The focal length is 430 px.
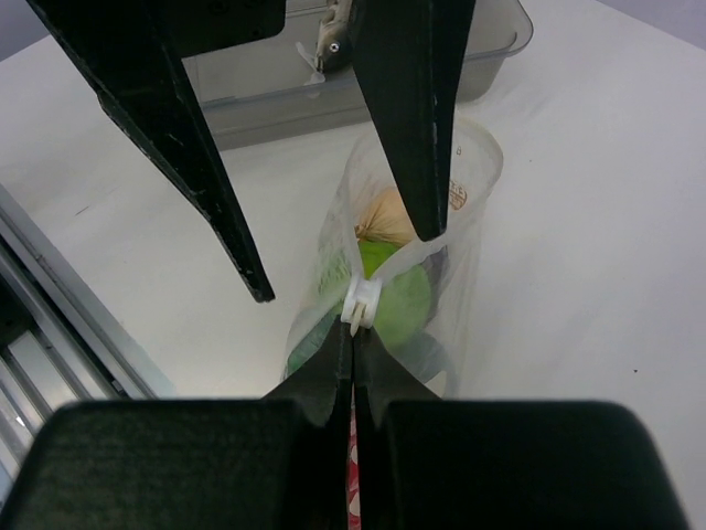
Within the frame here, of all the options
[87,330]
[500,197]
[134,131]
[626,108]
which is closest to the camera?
[134,131]

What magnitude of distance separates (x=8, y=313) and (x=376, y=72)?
0.426m

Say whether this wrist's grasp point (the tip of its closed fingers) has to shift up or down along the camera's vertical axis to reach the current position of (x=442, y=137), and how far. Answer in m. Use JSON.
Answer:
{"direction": "up", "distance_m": 0.055}

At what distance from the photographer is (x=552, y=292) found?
0.399 m

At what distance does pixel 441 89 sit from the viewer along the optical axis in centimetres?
10.7

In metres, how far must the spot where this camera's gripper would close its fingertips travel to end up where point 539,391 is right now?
0.276

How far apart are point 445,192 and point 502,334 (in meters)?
0.290

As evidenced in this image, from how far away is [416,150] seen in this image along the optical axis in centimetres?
12.0

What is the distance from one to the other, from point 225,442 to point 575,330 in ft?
1.339

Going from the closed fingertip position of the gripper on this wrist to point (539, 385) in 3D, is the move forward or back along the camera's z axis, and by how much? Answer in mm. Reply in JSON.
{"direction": "forward", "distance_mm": 214}

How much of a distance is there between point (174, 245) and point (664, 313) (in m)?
0.467

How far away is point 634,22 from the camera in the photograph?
0.558m

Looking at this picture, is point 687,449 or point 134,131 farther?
point 687,449

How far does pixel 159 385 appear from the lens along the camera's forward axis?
1.214ft

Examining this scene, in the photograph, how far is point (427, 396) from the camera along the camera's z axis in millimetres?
80

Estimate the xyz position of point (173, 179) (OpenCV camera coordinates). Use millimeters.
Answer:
(-42, -21, 98)

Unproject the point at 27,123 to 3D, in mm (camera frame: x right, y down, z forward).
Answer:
(-391, -173, 506)

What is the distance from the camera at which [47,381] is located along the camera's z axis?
37.3 cm

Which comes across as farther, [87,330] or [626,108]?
[626,108]

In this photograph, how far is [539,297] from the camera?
1.304 ft

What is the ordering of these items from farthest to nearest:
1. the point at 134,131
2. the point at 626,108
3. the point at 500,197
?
1. the point at 626,108
2. the point at 500,197
3. the point at 134,131

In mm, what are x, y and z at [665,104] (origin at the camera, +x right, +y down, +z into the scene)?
(358, -192, 496)

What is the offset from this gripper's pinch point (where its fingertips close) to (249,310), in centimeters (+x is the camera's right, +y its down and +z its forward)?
(-9.7, 1.8, 24.9)

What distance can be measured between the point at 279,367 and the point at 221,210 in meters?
0.292

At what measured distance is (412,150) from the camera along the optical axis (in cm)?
12.2

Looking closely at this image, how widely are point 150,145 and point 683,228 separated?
0.498m

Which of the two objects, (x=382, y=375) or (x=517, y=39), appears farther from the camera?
(x=517, y=39)
